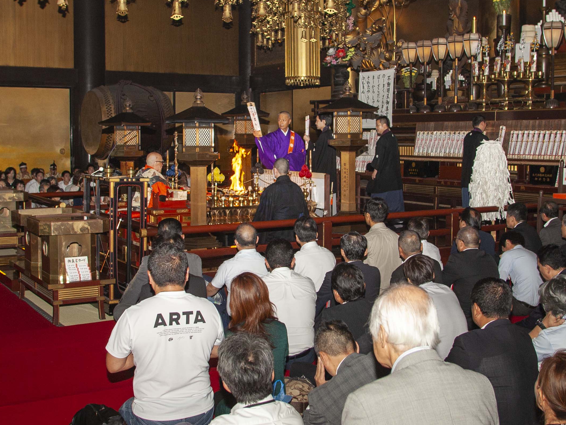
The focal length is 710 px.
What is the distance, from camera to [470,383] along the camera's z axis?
6.25 feet

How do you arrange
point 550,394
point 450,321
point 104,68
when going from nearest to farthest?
1. point 550,394
2. point 450,321
3. point 104,68

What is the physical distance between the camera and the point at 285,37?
8.90 meters

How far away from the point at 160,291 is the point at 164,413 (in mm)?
549

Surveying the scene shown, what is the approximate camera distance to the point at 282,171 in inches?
318

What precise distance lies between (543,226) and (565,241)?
924 mm

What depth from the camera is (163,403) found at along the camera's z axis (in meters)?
3.19

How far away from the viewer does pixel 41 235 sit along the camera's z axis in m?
6.62

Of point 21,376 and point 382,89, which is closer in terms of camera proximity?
point 21,376

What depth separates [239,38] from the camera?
60.7 feet

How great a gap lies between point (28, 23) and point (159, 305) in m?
14.9

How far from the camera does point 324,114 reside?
13736 millimetres

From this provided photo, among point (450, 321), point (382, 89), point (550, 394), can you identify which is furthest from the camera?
point (382, 89)

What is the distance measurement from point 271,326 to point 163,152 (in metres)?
11.6

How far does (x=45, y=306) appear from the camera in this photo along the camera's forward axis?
22.3ft

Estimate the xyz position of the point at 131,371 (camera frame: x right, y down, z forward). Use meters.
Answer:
(-1.04, 1.08, 4.84)

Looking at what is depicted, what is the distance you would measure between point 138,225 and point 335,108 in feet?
8.28

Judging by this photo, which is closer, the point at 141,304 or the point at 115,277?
the point at 141,304

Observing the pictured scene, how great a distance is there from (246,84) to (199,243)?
1204cm

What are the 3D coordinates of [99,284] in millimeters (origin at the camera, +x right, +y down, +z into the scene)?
(-1648, 638, 6321)

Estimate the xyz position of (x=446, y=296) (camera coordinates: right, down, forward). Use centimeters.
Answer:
(86, 44, 376)

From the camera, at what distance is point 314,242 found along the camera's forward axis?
16.4 ft

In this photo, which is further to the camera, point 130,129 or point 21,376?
point 130,129
